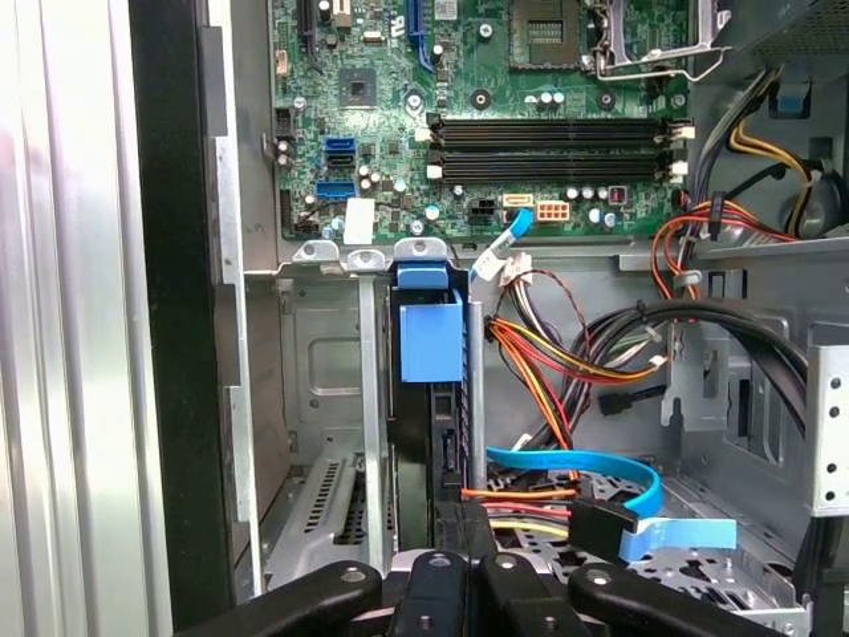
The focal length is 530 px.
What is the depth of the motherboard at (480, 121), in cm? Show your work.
True size: about 23.6 cm
Edge pixels: (275, 121), (685, 121)
Size in the image = 685 - 275 = 410 px
Depth = focal length * true size / size in the image = 530 * 23.6 / 410 = 30.5 cm
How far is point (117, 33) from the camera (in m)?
0.312
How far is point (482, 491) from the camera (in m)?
0.184
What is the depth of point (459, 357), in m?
0.178
